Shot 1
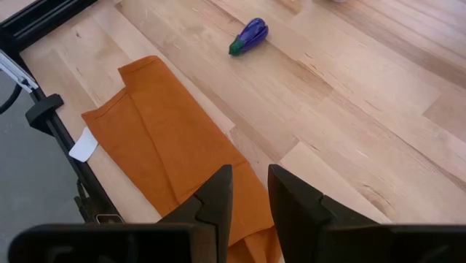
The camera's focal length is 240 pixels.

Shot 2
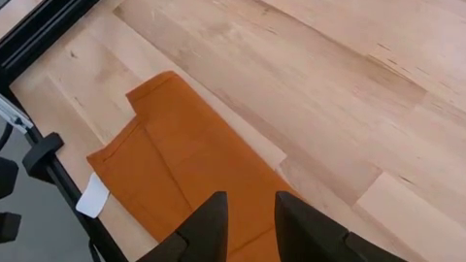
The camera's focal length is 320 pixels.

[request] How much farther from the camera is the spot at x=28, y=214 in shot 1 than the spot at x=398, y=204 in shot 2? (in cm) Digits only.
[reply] 5.7
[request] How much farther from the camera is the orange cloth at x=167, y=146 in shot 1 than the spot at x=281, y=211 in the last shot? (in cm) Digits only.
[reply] 23.7
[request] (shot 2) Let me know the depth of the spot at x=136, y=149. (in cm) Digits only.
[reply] 37.7
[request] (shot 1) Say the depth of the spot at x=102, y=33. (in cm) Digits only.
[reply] 44.9
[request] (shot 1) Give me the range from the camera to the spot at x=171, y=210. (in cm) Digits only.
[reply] 30.3
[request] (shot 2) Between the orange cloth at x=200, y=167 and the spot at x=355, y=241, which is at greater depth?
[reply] orange cloth at x=200, y=167
